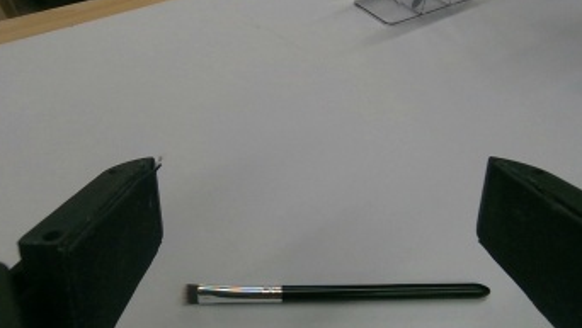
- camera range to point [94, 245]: 2.5 in
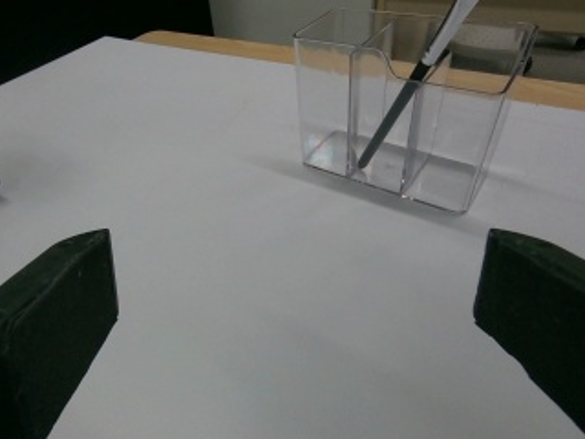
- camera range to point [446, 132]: 9.3 in
